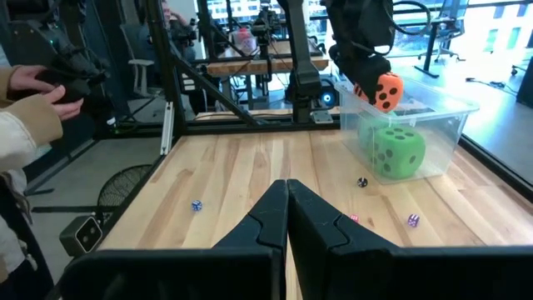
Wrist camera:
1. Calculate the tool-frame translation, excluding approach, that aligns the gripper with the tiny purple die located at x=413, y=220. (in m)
Right 0.226 m / down 0.204 m
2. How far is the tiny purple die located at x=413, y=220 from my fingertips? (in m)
About 0.405 m
